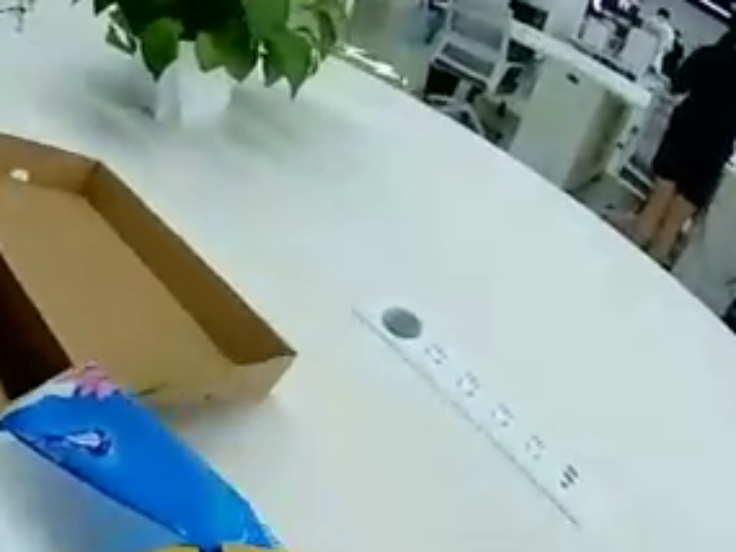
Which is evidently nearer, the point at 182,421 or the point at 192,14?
the point at 182,421

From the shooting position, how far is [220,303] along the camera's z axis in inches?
16.05

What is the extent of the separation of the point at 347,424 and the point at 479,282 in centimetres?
27.7

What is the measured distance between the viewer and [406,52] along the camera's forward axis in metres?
4.484

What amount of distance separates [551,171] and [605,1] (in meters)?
3.469

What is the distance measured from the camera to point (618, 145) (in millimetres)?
2902

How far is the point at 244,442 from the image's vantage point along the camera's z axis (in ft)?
1.177

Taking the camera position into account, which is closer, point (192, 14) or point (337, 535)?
point (337, 535)

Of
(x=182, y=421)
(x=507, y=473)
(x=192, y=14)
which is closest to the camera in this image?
(x=182, y=421)

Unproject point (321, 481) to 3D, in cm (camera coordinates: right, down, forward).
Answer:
(-2.7, 14.1, 35.7)

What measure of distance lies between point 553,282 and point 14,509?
662 mm

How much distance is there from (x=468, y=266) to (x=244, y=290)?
0.280 m

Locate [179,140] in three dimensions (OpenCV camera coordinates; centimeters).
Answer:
(-24.0, -18.2, 66.9)

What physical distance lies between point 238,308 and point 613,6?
6122 mm

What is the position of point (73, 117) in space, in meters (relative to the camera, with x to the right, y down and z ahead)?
(-0.393, -0.230, 0.650)

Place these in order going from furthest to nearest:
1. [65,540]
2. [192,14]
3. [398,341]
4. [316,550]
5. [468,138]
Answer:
[468,138], [192,14], [398,341], [316,550], [65,540]

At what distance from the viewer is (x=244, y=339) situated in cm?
39.5

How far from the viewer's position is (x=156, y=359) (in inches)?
12.94

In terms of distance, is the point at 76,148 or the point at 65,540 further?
the point at 76,148

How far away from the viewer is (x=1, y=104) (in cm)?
63.5

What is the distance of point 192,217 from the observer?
54.5cm

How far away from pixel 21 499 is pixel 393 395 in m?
0.350

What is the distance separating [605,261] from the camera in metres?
0.787
